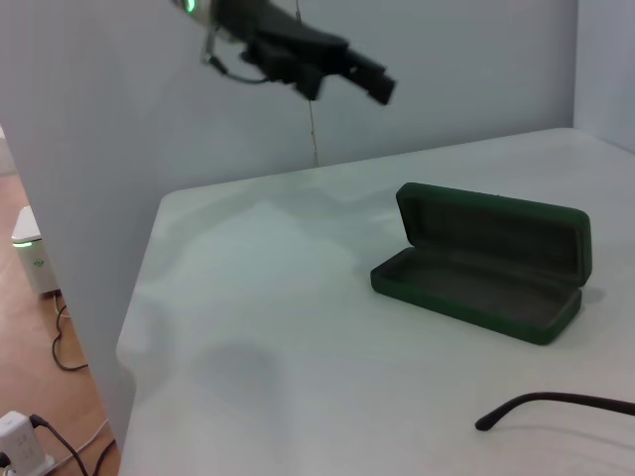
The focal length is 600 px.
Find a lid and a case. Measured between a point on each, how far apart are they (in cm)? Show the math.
Lid: at (541, 238), depth ≈ 46.8 cm
Case: at (497, 263), depth ≈ 50.8 cm
Difference in the image plane ≈ 3.0 cm
Depth difference = 50.8 - 46.8 = 4.0 cm
Straight-line distance = sqrt(difference in the image plane^2 + depth difference^2) = sqrt(3.0^2 + 4.0^2) = 5.0 cm
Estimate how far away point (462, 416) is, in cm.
38.0
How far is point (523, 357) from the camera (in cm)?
42.4
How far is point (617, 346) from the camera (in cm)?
42.1
